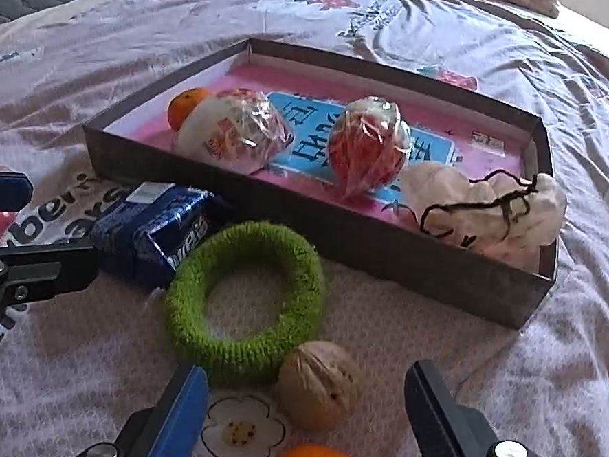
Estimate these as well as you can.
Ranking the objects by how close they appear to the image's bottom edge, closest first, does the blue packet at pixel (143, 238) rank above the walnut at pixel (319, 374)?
no

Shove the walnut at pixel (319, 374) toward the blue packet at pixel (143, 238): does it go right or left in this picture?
left

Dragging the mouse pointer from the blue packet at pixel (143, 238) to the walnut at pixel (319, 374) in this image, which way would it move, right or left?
right

